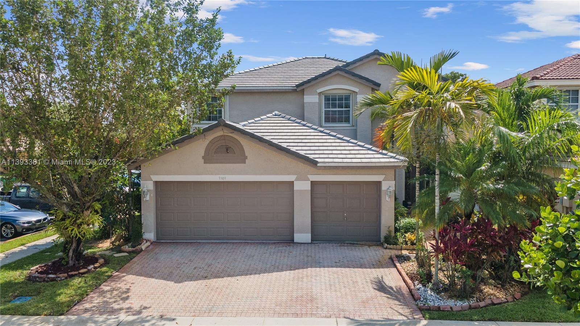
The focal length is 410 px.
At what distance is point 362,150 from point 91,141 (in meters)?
8.55

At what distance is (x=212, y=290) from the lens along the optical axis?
998 cm

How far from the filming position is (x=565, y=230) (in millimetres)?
4238

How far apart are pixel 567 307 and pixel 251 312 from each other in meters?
6.05

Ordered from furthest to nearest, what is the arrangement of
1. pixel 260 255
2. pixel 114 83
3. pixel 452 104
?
1. pixel 260 255
2. pixel 114 83
3. pixel 452 104

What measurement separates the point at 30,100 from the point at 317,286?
27.4 ft

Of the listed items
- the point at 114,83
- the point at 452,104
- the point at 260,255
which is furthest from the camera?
the point at 260,255

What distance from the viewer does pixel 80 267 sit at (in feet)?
37.1

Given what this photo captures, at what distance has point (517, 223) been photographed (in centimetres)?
952

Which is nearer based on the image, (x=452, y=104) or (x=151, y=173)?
(x=452, y=104)

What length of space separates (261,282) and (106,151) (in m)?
5.68

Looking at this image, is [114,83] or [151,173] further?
[151,173]

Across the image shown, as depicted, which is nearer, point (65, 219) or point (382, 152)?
point (65, 219)

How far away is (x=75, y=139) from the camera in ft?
35.3

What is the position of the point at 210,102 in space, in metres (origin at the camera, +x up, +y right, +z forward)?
(2.02, -2.65, 13.80)

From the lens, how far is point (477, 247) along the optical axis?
9.45 metres

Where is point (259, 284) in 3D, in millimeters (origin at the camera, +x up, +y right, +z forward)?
(-3072, -766, 10422)

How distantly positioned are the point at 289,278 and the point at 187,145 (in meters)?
6.05

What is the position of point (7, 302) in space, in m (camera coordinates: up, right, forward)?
(-3.14, -6.36, 9.27)

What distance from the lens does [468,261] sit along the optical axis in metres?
9.54

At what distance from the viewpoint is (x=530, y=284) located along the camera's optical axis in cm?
1002

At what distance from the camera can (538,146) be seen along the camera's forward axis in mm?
9414

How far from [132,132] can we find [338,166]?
21.2 ft
